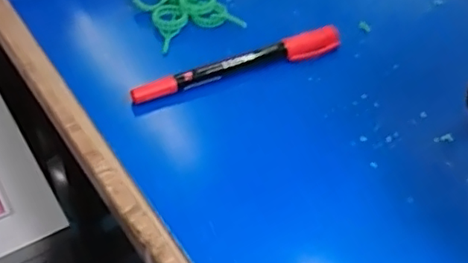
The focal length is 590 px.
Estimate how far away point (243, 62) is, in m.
0.352
